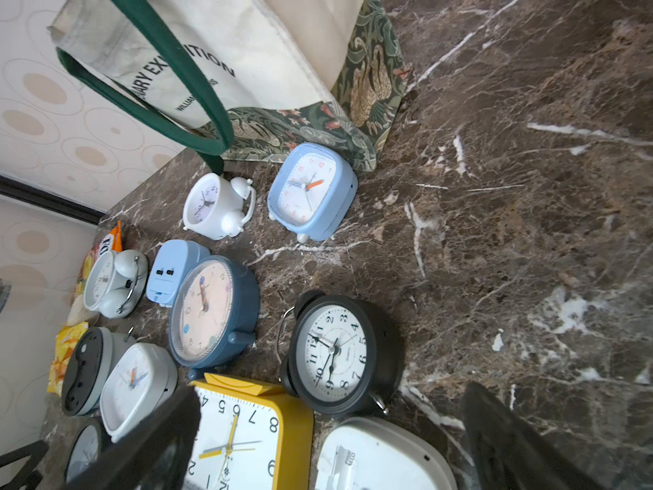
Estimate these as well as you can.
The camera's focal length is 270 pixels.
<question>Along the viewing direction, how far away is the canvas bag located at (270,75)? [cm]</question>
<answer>22.0</answer>
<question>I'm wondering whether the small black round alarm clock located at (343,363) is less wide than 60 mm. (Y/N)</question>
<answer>N</answer>
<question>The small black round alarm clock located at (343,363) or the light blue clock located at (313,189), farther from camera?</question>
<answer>light blue clock</answer>
